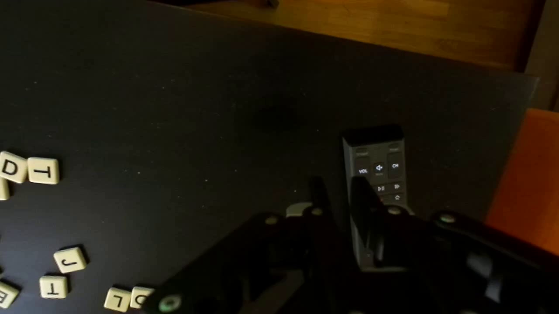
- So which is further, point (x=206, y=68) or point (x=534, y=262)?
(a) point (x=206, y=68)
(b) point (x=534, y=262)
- a
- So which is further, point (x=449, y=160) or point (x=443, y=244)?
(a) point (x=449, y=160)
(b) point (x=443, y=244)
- a
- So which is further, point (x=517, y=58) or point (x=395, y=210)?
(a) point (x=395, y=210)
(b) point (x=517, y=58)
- b
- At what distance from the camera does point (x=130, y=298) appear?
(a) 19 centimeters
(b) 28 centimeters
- b
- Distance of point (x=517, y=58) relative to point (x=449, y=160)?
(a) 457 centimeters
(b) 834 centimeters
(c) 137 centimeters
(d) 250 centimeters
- c
